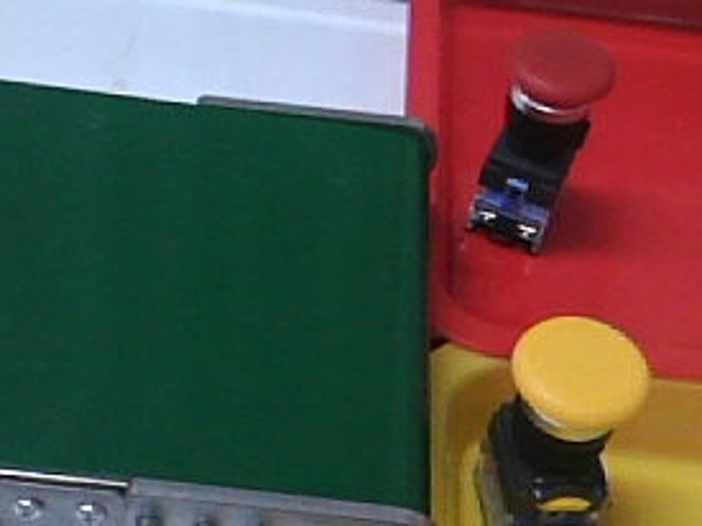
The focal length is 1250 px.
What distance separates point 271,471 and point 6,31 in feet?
0.971

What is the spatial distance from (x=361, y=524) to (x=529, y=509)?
0.241 feet

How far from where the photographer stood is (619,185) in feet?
1.705

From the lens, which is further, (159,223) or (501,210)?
(501,210)

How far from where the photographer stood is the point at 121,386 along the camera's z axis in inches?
13.10

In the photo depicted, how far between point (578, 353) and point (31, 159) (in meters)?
0.175

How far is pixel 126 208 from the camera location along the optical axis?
37.9 cm

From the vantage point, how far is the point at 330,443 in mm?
329

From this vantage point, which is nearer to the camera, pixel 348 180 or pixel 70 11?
pixel 348 180

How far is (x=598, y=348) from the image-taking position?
0.353 metres

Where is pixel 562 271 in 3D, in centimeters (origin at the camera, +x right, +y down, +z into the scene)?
(8.0, 0.4, 48.1)

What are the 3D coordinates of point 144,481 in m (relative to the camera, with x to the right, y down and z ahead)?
(-0.052, 0.055, 0.313)

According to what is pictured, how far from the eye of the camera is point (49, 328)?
13.52 inches

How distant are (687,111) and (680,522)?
0.706ft

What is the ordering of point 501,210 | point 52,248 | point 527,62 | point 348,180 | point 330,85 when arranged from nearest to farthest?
point 52,248
point 348,180
point 527,62
point 501,210
point 330,85

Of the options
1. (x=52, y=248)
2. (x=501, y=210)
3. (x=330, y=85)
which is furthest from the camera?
(x=330, y=85)

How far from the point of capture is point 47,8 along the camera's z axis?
1.821ft

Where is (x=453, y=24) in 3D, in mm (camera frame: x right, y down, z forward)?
(46, -107, 579)

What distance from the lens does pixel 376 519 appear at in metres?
0.315

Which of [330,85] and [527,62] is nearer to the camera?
[527,62]

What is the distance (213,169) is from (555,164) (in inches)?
5.25

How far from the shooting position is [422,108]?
491mm

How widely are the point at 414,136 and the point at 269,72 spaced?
0.143 meters
